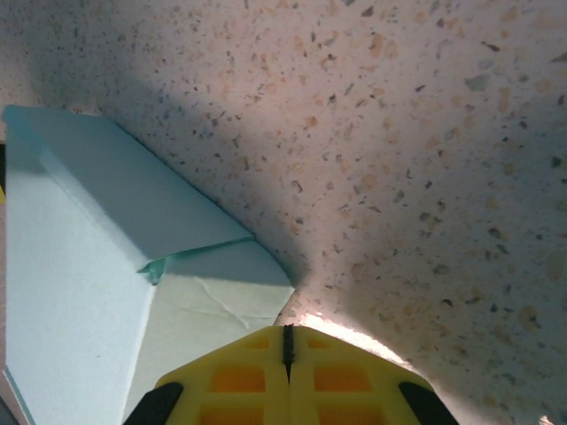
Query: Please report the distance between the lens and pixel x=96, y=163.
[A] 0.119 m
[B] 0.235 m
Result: A
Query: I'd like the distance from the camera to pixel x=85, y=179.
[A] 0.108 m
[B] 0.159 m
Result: A
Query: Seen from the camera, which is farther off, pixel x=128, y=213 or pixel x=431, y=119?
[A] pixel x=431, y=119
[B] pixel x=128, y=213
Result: B
